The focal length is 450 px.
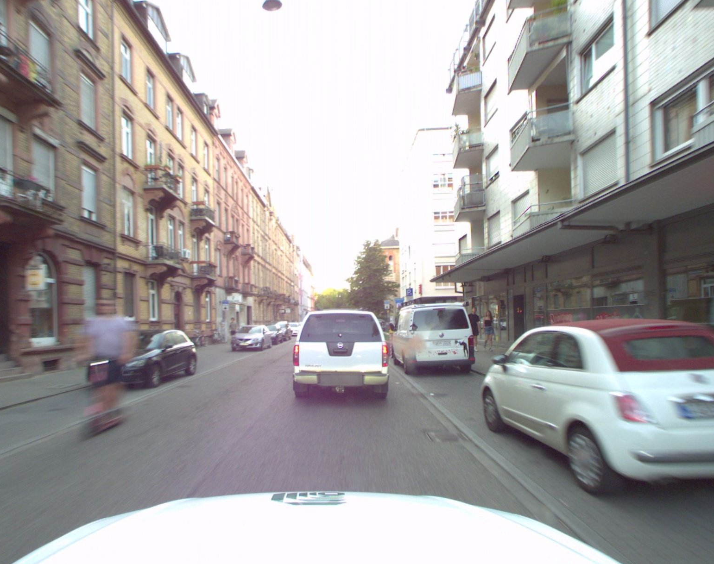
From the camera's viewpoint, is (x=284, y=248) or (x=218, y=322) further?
(x=284, y=248)

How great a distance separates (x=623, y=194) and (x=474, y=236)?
15.1m

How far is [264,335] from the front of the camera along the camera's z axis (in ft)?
81.6

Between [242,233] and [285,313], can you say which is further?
[285,313]

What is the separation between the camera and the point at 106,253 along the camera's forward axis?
16.9 meters

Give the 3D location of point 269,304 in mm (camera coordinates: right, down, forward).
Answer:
(-11362, 2917, 55519)

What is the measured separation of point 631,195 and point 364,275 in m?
51.5

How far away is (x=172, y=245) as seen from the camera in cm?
2443

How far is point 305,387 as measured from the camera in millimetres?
8418

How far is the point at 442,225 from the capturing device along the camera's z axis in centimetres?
4099

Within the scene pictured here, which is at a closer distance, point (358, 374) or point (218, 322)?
point (358, 374)

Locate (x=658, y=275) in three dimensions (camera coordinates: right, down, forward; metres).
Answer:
(6.51, -0.08, 10.86)

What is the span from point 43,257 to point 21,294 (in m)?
2.31

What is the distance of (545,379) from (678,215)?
7605 mm

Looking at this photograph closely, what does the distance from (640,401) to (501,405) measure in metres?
2.27

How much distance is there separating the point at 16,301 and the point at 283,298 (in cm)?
5034

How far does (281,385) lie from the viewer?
33.9ft

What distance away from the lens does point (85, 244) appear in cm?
1538

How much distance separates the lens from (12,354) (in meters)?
11.5

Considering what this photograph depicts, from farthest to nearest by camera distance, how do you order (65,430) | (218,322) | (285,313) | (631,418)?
1. (285,313)
2. (218,322)
3. (65,430)
4. (631,418)

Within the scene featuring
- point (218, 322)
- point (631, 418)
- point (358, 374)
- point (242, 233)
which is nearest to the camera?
point (631, 418)

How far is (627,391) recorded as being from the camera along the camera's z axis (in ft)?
13.1

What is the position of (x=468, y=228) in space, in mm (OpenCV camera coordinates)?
(5522, -2637, 24564)
